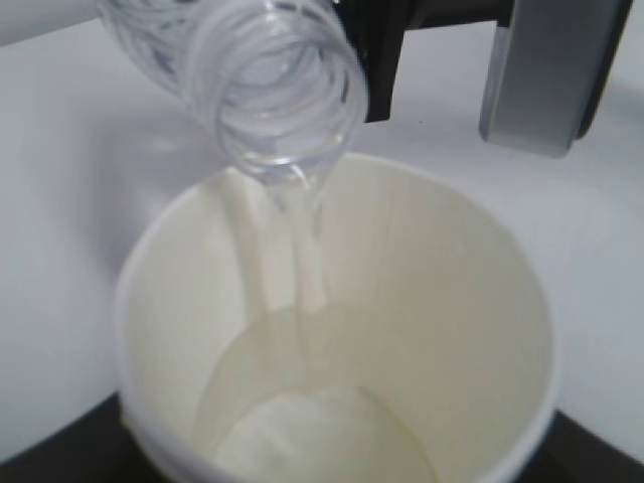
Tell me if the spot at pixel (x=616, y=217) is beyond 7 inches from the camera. Yes.
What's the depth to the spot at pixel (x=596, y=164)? About 30.8 centimeters.
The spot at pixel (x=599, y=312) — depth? About 22.7 centimeters.
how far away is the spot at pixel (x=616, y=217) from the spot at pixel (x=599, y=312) About 7.3 centimeters.
